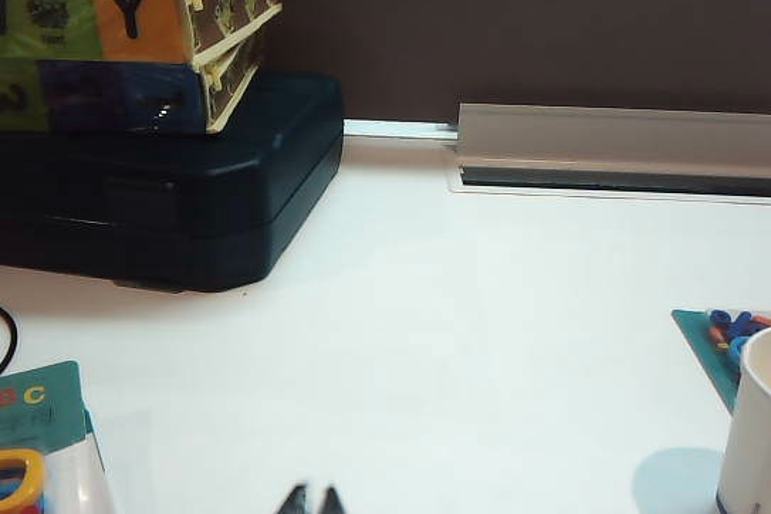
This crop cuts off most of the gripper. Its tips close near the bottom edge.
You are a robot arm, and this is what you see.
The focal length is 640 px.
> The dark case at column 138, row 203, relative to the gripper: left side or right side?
Left.
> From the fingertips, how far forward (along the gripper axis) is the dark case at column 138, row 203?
30.9 centimetres.
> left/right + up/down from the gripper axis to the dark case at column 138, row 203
Left by 14.5 centimetres and down by 9.1 centimetres.
